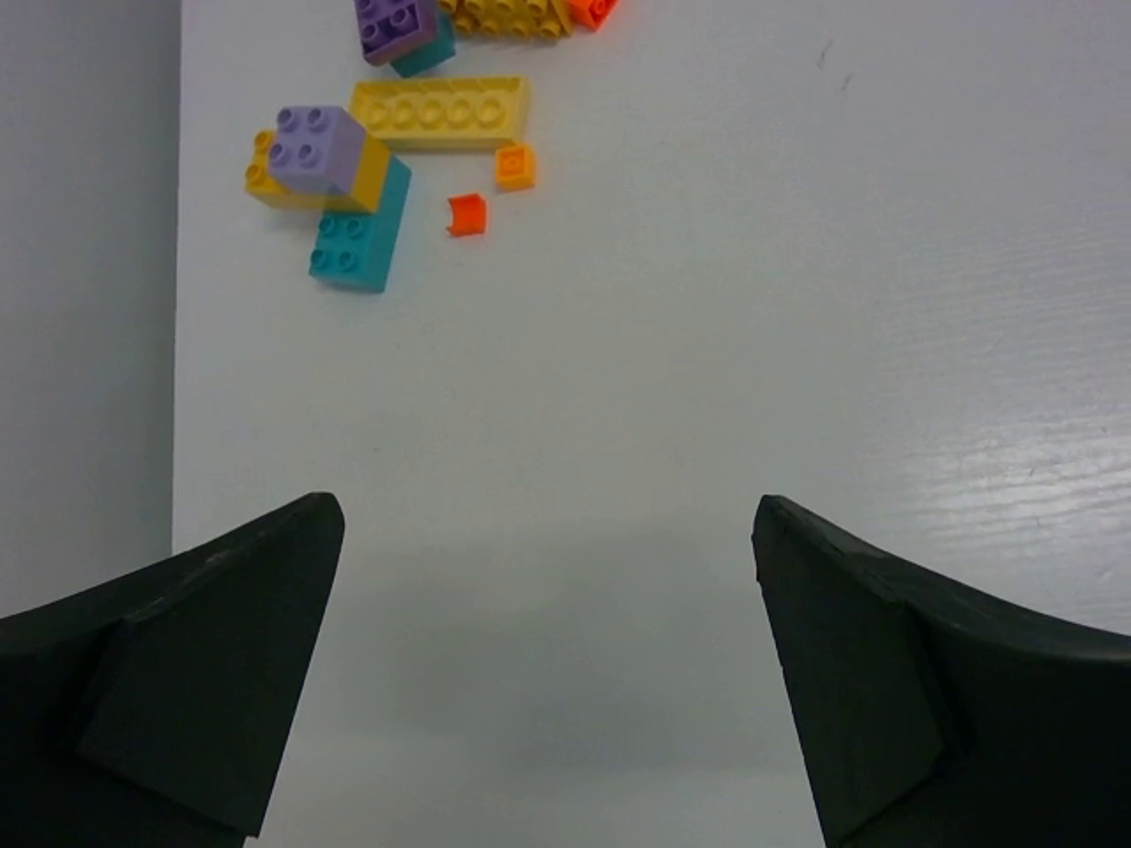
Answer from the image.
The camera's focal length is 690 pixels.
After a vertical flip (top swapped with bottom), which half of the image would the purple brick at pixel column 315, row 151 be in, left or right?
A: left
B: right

A: left

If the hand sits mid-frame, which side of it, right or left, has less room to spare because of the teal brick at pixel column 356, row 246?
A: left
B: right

A: left

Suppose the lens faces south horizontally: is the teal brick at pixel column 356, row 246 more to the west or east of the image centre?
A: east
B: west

A: east

